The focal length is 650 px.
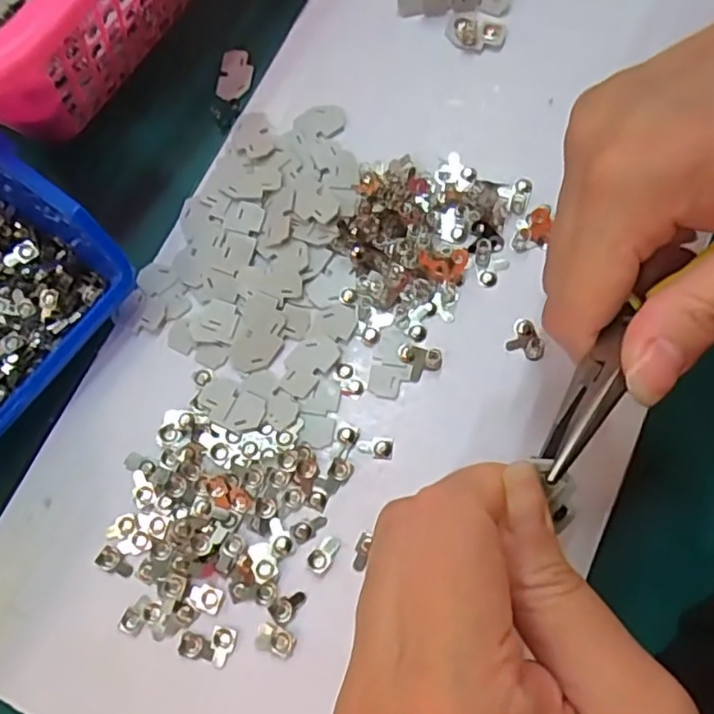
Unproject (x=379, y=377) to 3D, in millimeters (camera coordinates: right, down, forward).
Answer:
(9, 8, 253)

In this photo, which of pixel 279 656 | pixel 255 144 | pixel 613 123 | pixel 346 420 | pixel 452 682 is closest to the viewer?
pixel 452 682

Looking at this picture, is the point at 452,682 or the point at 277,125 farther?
the point at 277,125

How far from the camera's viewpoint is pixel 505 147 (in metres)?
0.280

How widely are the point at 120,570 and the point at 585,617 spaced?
0.169 m

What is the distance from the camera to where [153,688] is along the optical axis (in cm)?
22.5

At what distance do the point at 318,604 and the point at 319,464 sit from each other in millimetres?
50

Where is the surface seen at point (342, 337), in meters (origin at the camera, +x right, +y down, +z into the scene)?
(-0.006, -0.008, 0.256)

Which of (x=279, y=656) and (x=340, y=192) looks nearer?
(x=279, y=656)

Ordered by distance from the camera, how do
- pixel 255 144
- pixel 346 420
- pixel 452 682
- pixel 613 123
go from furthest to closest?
pixel 255 144 > pixel 346 420 > pixel 613 123 > pixel 452 682

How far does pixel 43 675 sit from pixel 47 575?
0.034m

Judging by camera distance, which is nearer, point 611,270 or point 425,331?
point 611,270

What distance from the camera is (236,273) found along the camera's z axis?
263 millimetres

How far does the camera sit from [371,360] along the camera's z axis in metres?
0.255

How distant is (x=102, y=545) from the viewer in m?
0.240

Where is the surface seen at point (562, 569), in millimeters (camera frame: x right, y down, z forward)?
(47, 49, 148)

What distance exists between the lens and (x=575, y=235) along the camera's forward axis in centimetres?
17.0

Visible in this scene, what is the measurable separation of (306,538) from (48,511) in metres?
0.099

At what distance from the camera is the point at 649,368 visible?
16.1 centimetres

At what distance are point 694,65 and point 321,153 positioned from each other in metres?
0.154

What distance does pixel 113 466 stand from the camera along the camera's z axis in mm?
250

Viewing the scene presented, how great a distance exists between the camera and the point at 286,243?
0.265 metres

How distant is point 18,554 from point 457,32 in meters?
0.287
